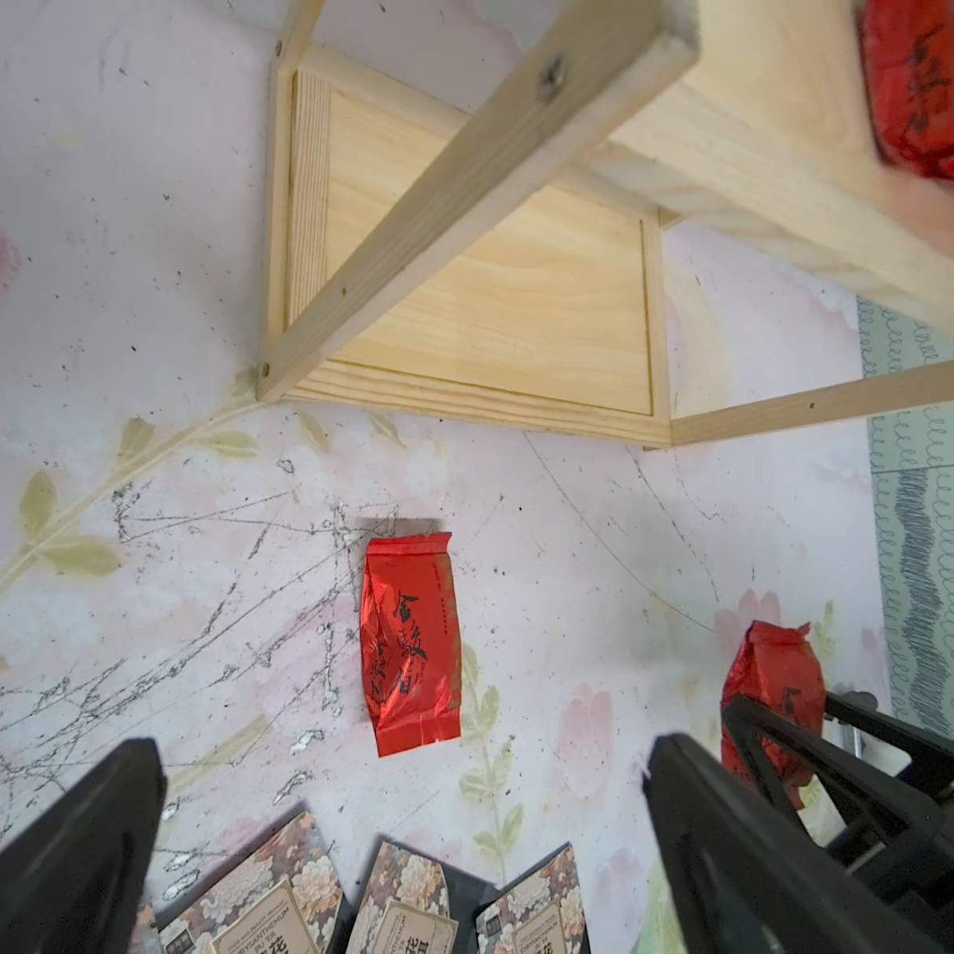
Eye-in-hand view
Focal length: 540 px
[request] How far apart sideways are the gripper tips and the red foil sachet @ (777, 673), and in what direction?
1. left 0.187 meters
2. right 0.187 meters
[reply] 2
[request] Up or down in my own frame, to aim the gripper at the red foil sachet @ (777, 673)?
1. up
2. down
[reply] 2
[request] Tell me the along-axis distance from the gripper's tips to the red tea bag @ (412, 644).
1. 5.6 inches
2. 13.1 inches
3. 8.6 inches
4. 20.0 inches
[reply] 1
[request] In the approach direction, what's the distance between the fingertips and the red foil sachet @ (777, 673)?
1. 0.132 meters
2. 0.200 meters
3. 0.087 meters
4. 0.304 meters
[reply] 1
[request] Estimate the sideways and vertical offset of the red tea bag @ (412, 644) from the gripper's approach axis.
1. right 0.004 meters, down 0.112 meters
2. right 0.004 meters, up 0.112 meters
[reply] 1
